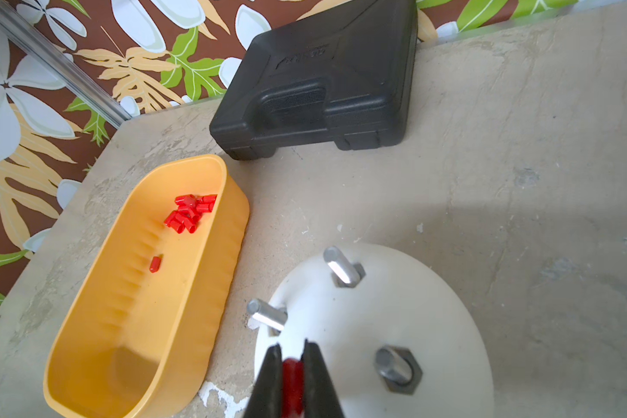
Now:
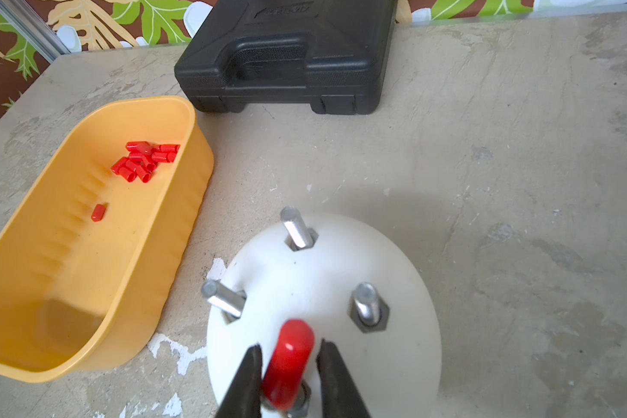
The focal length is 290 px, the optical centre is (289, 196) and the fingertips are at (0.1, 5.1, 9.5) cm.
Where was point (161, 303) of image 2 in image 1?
[208, 352]
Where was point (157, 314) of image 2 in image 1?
[205, 363]
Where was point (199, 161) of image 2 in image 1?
[234, 211]
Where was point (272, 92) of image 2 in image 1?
[296, 137]
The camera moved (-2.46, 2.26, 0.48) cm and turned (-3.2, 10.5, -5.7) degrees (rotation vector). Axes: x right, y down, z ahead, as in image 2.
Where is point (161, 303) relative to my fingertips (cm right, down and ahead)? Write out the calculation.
Same point in image 1: (208, 352)
Lens distortion: small, but non-square pixels can throw off triangulation
Depth by eye ≈ 24.7 cm
Right of the camera ≈ -10.9 cm
Down from the camera ≈ 8.5 cm
Offset = (right, down, depth) − fingertips = (-10.9, 8.5, 24.7) − (0.1, 5.1, 9.5) = (-11.0, 3.4, 15.2) cm
Would the fingertips close on that exact spot? no
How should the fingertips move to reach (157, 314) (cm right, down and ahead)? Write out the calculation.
Same point in image 1: (205, 363)
Lens distortion: small, but non-square pixels can throw off triangulation
Depth by eye ≈ 24.3 cm
Right of the camera ≈ -11.1 cm
Down from the camera ≈ 9.2 cm
Offset = (right, down, depth) − fingertips = (-11.1, 9.2, 24.3) − (0.1, 5.1, 9.5) = (-11.2, 4.1, 14.8) cm
Would the fingertips close on that exact spot? no
